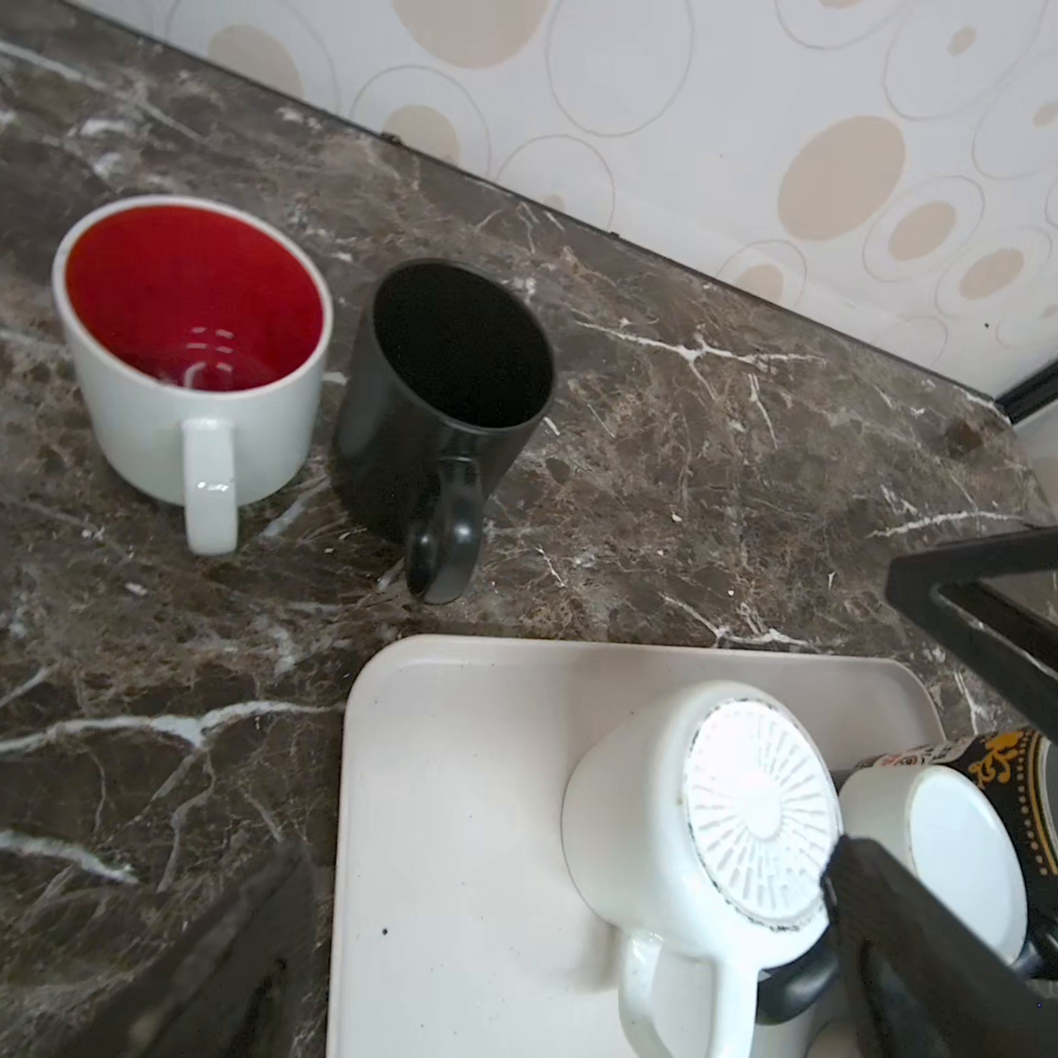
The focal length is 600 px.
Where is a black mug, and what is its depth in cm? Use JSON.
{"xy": [452, 374], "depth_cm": 29.3}
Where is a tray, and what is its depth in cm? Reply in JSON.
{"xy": [470, 948], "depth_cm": 23.6}
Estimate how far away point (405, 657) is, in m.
0.263
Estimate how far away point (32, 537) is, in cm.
22.8
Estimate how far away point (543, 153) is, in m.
0.475
